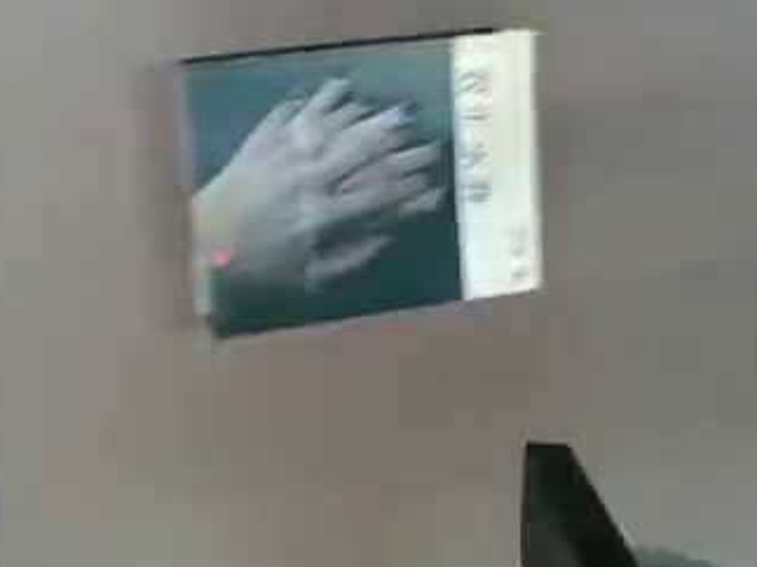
Forward gap along the tool axis between gripper tips and the book located at (364,172)? Give it in centimeters. Reply in plain English.
Close to 38.3 centimetres.
Sighting down the gripper, is the book located at (364,172) within 2 centimetres of that line?
no
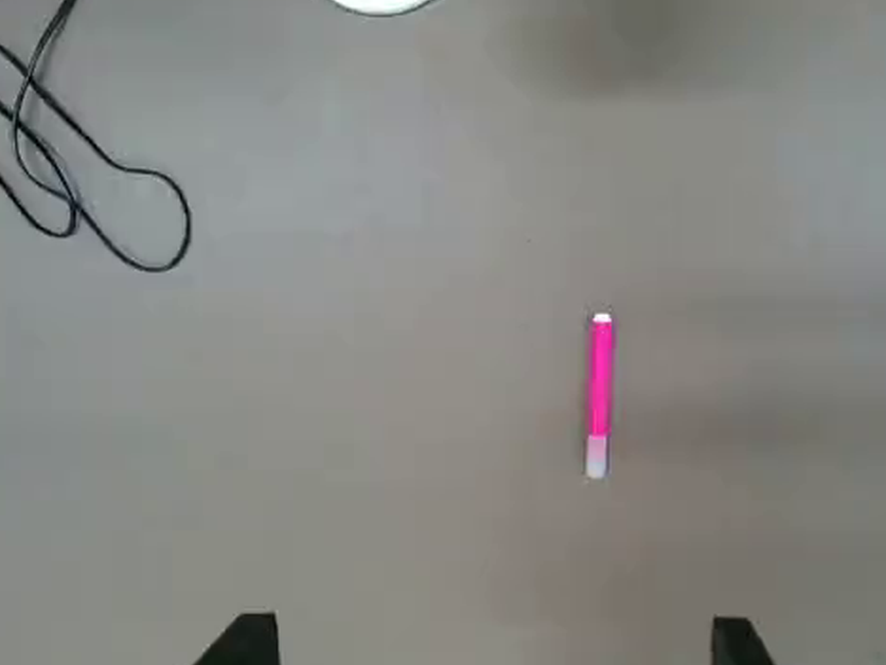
Forward gap along the tool axis between gripper tips and the pink marker located at (601,326)? Give it in centimeters. Reply in plain English.
Close to 42.7 centimetres.
